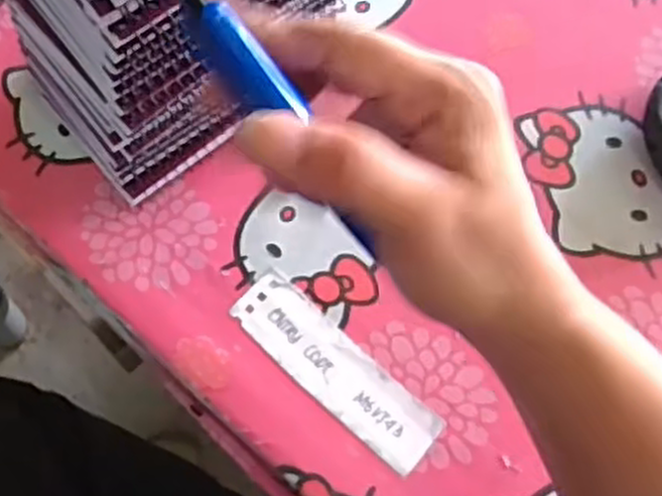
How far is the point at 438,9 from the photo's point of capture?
44.4 centimetres

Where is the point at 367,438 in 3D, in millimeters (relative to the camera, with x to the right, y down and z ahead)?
(15, 86, 364)

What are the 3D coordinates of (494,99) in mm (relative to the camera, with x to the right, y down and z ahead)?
(44, -41, 229)

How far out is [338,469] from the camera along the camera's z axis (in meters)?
0.357

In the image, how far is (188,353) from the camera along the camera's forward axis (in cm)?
36.4

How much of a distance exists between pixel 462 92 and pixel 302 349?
0.180m

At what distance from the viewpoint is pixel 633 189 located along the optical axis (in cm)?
42.3

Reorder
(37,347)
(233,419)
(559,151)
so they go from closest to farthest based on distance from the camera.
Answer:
1. (233,419)
2. (559,151)
3. (37,347)

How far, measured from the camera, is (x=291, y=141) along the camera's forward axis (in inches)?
8.14

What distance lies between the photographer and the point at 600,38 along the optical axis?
452 millimetres

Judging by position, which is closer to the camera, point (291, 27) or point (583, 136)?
point (291, 27)

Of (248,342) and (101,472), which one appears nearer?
(248,342)

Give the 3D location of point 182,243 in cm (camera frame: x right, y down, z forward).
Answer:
(-7.4, -0.2, 38.2)

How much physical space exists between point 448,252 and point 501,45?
0.822 ft

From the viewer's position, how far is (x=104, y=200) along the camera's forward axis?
382mm

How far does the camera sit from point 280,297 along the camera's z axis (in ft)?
1.246

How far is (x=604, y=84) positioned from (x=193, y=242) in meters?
0.233

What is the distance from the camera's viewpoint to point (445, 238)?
8.66 inches

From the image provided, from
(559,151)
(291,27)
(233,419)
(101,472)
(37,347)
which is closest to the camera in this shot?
(291,27)

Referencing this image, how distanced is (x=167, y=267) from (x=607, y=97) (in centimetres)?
24.7

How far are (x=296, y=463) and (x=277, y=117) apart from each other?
7.79 inches

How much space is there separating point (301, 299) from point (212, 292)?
1.67 inches

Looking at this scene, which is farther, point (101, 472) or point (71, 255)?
point (101, 472)
